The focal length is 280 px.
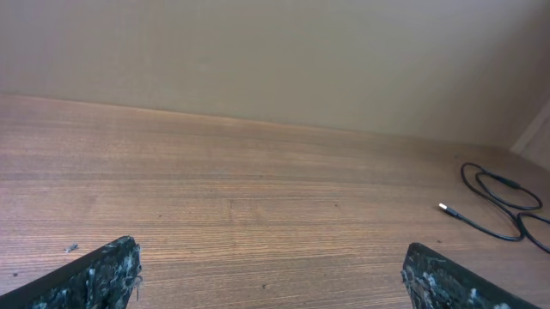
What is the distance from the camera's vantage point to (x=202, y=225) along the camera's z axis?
1.105ft

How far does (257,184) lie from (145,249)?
189mm

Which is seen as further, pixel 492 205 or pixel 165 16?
pixel 492 205

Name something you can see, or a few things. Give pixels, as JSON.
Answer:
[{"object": "cables", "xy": [498, 202]}]

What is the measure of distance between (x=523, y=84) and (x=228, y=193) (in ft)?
2.93

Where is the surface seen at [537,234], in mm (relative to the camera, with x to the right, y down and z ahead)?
(467, 142, 492)

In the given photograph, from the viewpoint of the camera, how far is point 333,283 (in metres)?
0.31

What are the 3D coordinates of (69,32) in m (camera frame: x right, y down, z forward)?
(-0.359, -0.215, 0.480)

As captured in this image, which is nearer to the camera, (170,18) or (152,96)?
(170,18)

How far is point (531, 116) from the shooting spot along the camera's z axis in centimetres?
85.2

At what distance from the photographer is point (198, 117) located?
1.950 feet

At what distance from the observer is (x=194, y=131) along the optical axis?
534 mm

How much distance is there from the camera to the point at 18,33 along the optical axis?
18.28 inches

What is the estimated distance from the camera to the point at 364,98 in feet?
2.25

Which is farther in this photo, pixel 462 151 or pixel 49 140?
pixel 462 151

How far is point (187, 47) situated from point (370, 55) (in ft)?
1.31

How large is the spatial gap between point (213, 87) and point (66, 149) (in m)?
0.29

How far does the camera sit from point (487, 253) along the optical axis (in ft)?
1.35
